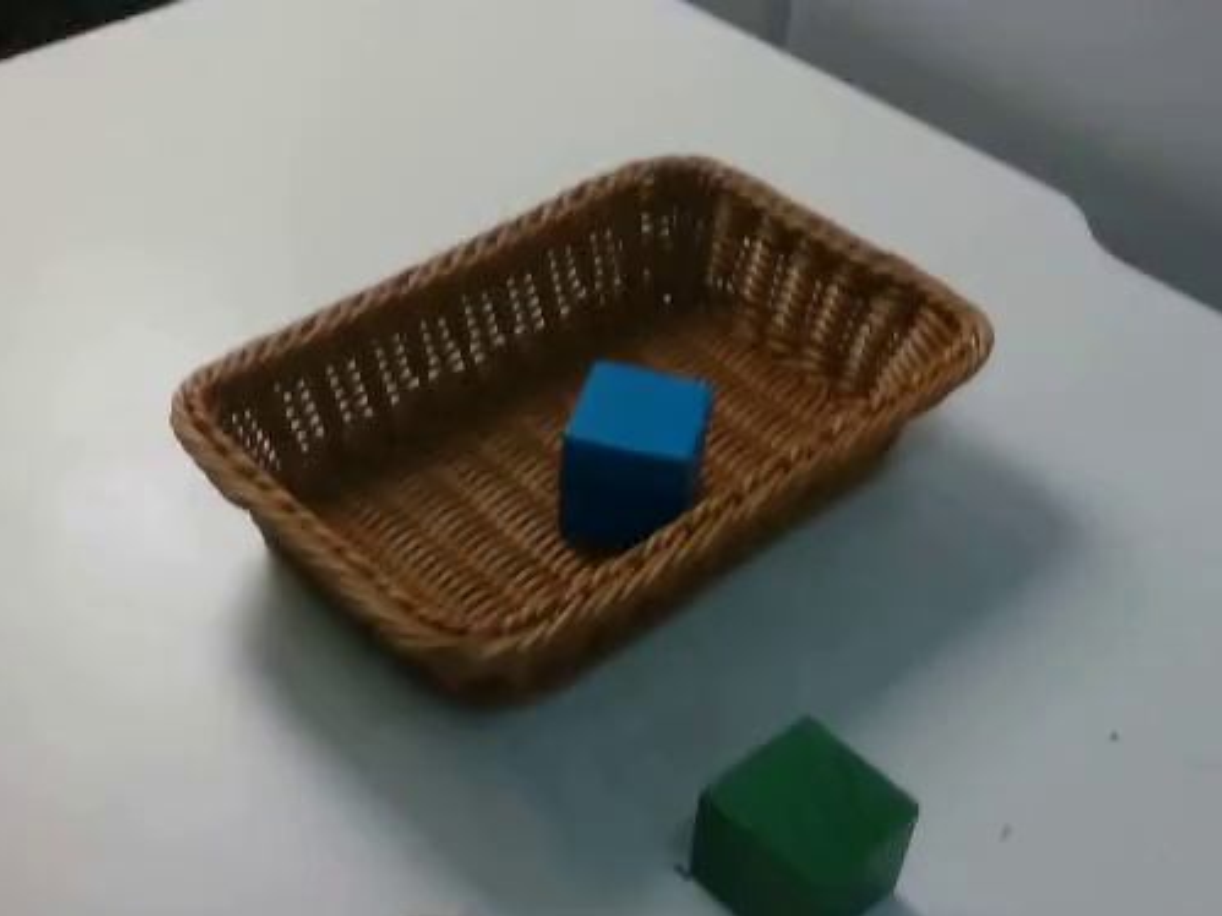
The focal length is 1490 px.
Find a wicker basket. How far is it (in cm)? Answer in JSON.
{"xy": [380, 434], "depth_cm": 63.6}
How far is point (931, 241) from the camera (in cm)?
76.2
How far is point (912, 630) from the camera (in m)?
0.580
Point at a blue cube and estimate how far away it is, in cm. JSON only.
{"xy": [637, 427], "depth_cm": 56.4}
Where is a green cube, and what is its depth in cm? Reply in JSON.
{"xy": [806, 826], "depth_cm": 45.6}
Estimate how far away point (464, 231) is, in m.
0.761
